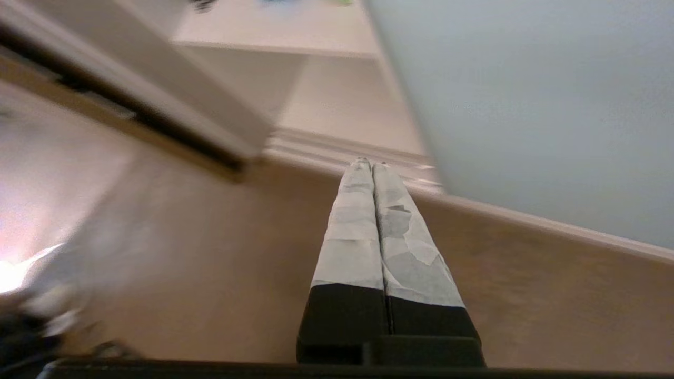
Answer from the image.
How far does the surface at 86,72 lie from the point of view of this shot, in m?
=> 0.800
Find the distance between the surface at 583,181 and the camera. I need it in m.
=> 0.538
Taking depth into account, what's the distance between the surface at 650,33 and the surface at 347,63, in m?
=> 0.993
